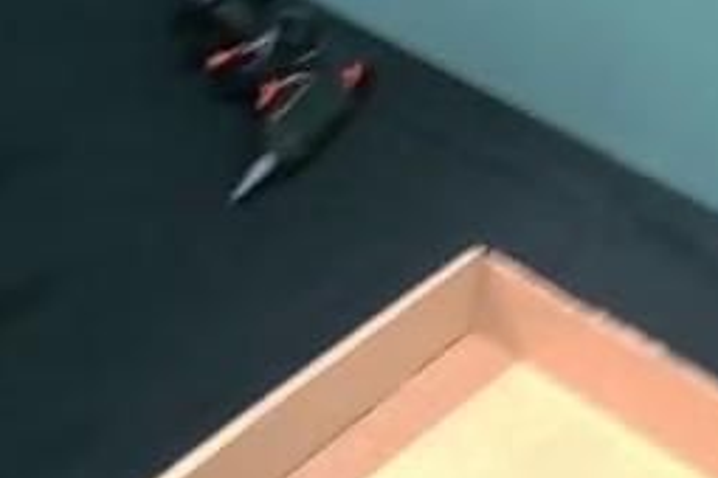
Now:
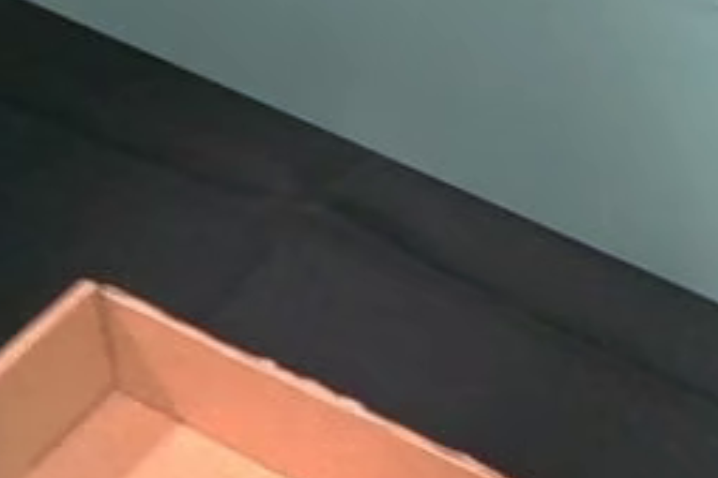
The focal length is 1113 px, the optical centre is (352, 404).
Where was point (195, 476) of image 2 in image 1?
[527, 394]
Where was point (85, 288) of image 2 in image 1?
[478, 250]
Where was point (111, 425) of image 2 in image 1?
[468, 355]
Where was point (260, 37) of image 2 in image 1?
[558, 87]
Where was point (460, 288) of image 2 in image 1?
out of view
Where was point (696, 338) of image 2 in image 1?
out of view
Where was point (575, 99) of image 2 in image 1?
out of view
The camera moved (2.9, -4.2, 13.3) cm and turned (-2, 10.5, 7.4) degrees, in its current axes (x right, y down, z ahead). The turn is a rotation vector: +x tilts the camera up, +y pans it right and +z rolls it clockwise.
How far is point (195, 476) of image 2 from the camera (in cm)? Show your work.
In image 1: (527, 394)
Lens distortion: small
Without the rotation = (527, 394) rotated by (2, -10.5, -7.4) degrees = (317, 346)
Disparity in y = 346 − 476 = -130 px
Pixels from centre = 346 − 404 = -58 px
Depth = (focal length × move down − pixels from centre × move ahead) / disparity = (1113 × (-4.2) − (-58) × 13.3) / (-130) = (-4674.6 − (-771.4)) / (-130) = -3903.2 / (-130) = 30.0 cm
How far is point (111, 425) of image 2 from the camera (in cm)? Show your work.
In image 1: (468, 355)
Lens distortion: small
Without the rotation = (468, 355) rotated by (2, -10.5, -7.4) degrees = (254, 315)
Disparity in x = 254 − 111 = 143 px
Pixels from centre = 254 − 352 = -98 px
Depth = (focal length × move right − pixels from centre × move ahead) / disparity = (1113 × 2.9 − (-98) × 13.3) / 143 = (3227.7 − (-1303.4)) / 143 = 4531.1 / 143 = 31.7 cm
